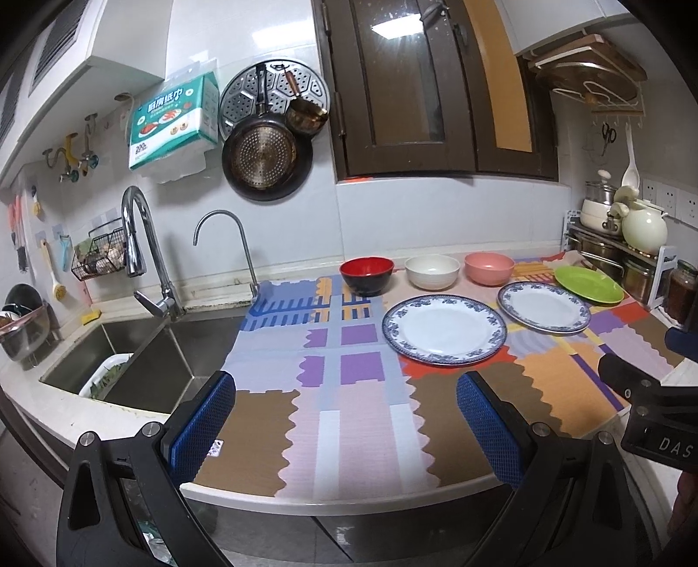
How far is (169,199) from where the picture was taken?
1.931 ft

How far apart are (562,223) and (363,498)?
915 mm

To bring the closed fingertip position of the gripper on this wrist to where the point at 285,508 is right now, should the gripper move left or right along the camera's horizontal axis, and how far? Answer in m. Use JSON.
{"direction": "left", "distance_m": 0.060}

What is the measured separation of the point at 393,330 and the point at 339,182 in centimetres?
39.9

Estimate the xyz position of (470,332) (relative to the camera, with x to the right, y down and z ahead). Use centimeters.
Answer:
(20.6, 5.9, 40.9)

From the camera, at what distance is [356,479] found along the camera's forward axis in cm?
22.0

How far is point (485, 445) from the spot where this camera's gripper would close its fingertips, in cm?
7.6

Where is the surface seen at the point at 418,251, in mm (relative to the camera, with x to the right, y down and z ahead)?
(189, -117, 676)

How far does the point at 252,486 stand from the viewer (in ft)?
0.700

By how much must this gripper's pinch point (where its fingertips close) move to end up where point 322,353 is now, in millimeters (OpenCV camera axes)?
(-38, 56, 289)

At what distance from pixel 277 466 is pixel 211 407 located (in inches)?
8.21

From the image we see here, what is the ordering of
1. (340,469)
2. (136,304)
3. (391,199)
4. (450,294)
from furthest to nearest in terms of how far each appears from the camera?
(136,304) > (391,199) > (450,294) > (340,469)

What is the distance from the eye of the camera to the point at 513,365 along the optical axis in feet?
1.063

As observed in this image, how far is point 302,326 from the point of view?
0.503m

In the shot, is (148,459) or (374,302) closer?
(148,459)

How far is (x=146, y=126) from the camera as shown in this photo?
407 millimetres

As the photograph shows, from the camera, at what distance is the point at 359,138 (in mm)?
598

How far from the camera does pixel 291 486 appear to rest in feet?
0.707

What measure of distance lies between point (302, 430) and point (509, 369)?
0.291m

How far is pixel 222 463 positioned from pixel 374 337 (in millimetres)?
305

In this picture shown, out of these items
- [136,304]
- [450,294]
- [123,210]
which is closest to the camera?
[123,210]

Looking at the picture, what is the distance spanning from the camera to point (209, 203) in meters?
0.605

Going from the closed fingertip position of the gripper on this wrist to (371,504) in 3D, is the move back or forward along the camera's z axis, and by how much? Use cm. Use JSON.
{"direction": "forward", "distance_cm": 6.5}

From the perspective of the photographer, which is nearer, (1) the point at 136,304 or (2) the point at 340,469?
(2) the point at 340,469

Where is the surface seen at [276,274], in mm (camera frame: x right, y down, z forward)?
(-183, -59, 688)

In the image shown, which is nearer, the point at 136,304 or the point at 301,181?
the point at 301,181

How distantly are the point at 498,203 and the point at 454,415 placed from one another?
23.63 inches
